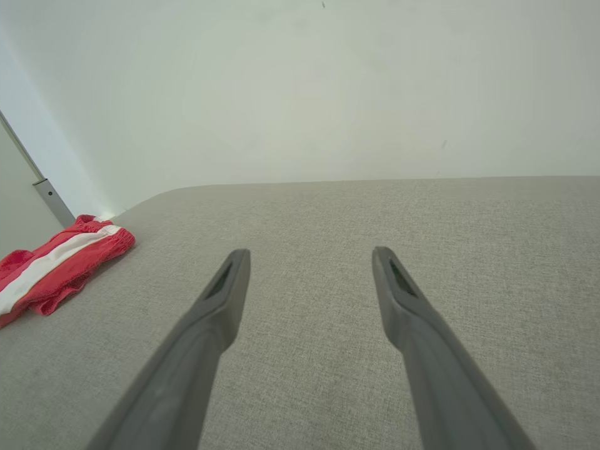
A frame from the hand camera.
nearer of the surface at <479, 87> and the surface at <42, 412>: The surface at <42, 412>.
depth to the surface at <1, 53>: 95.5 centimetres.
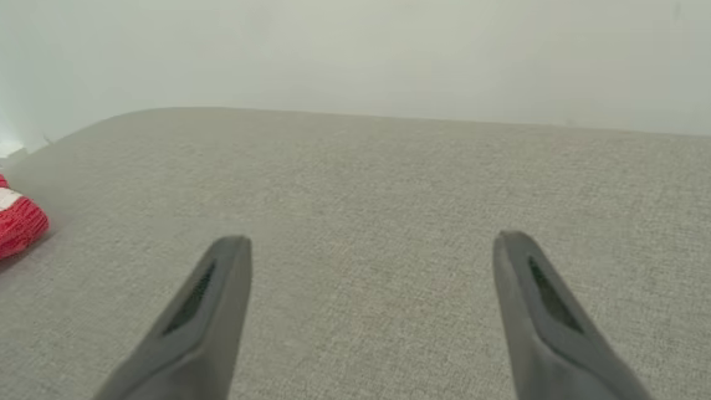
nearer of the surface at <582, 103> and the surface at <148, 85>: The surface at <582, 103>.
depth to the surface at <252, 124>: 52.2 centimetres.
